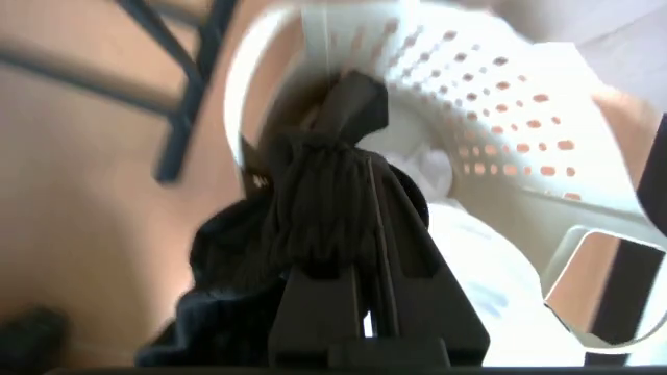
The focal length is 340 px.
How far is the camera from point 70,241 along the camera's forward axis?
580 mm

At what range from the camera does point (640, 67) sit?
2.202ft

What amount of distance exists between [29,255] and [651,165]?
1301 mm

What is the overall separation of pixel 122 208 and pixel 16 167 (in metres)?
0.181

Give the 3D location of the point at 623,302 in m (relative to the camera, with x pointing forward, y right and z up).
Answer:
(0.760, 0.660, -0.257)

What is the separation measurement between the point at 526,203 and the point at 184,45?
0.621m

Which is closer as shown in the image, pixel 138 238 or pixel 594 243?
pixel 138 238

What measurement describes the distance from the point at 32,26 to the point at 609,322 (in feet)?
4.267

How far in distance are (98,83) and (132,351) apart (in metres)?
0.479

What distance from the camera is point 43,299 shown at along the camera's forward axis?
57.7 centimetres

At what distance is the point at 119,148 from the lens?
1.919 ft

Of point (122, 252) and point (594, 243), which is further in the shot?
point (594, 243)

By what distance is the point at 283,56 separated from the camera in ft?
2.052

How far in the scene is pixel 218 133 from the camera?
61.1cm

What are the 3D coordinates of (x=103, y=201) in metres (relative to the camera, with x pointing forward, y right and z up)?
(0.586, -0.405, -0.021)

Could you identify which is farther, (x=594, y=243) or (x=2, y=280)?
(x=594, y=243)

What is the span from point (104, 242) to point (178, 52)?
367 mm

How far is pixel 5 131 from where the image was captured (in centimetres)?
55.4

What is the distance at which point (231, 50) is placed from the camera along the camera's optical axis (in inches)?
23.88

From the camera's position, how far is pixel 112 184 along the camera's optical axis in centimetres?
58.6

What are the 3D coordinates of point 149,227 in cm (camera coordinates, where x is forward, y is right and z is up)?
(60.0, -33.1, -6.8)
